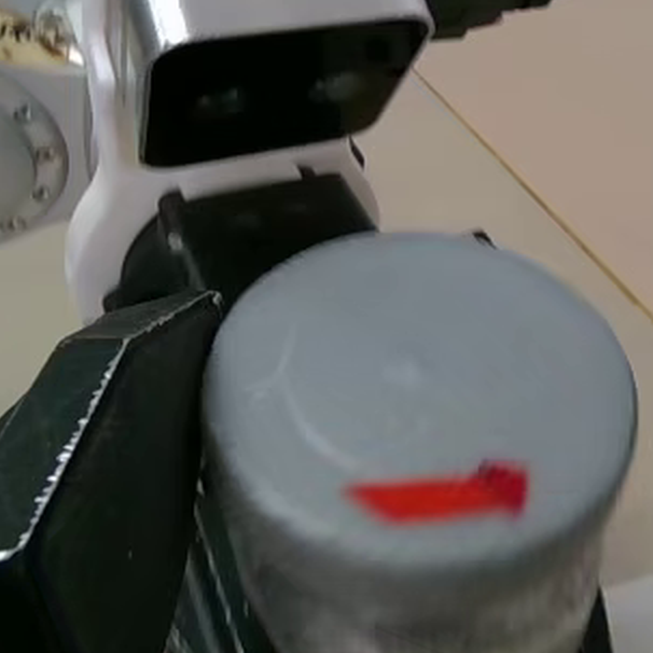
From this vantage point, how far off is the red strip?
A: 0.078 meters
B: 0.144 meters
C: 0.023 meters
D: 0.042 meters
A

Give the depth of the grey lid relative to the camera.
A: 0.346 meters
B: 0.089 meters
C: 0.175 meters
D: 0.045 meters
B

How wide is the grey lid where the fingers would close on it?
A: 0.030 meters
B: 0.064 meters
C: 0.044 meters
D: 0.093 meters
C

